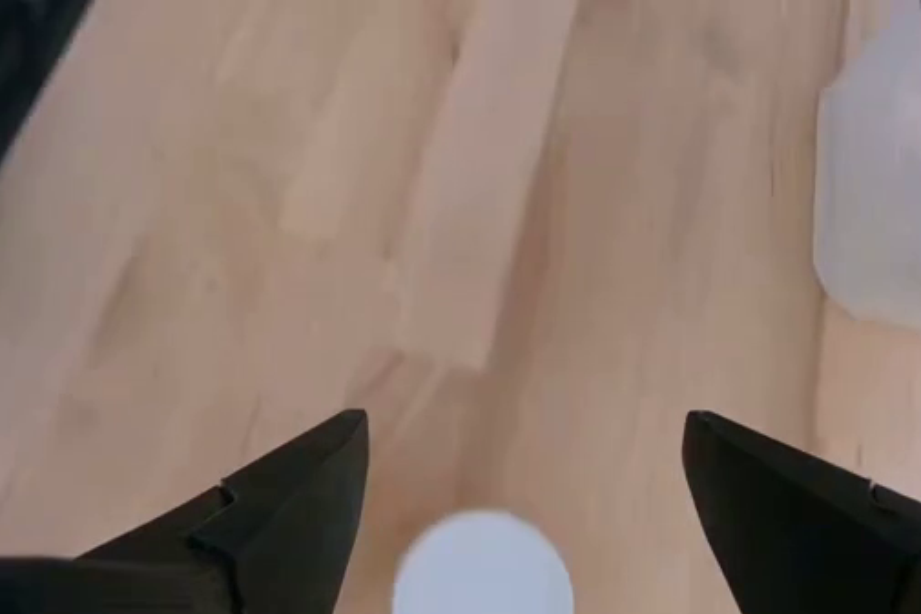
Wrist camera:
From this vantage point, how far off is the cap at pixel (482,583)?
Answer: 13.5 cm
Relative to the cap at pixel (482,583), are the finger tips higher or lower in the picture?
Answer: higher
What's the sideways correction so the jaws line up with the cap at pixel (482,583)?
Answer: left by 1.0 cm
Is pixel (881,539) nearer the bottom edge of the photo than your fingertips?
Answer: yes
